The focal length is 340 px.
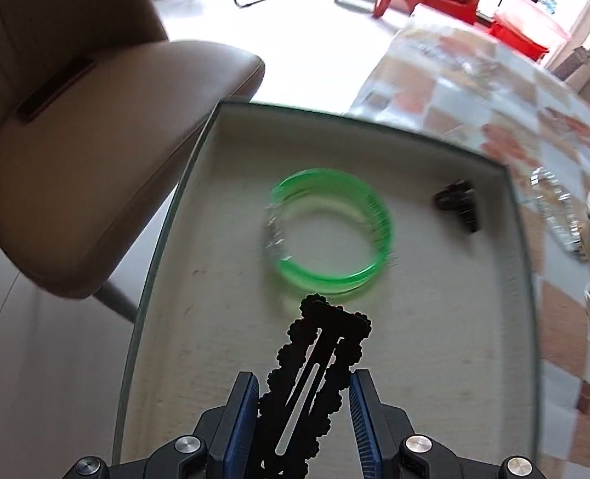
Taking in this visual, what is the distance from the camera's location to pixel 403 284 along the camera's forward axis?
19.2 cm

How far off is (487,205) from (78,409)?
2.874ft

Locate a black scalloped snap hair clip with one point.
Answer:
(300,412)

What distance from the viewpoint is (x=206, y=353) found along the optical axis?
0.16 metres

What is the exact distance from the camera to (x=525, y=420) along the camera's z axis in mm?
138

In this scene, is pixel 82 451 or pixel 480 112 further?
pixel 82 451

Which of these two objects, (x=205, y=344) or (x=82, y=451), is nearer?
(x=205, y=344)

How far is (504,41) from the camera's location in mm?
1221

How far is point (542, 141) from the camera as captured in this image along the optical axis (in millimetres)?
296

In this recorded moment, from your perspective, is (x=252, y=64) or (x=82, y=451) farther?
(x=82, y=451)

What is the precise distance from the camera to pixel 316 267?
19.1cm

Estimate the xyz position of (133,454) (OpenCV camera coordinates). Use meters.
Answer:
(-0.078, 0.097, 0.122)

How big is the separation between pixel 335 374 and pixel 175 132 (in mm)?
396

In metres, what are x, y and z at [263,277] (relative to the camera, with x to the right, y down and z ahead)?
(-0.018, 0.021, 0.187)

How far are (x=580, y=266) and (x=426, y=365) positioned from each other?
0.20 m

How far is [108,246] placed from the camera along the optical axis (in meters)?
0.35

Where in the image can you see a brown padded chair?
[26,127]

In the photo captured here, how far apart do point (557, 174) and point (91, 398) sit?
945 millimetres

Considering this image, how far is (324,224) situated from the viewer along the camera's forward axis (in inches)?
8.09
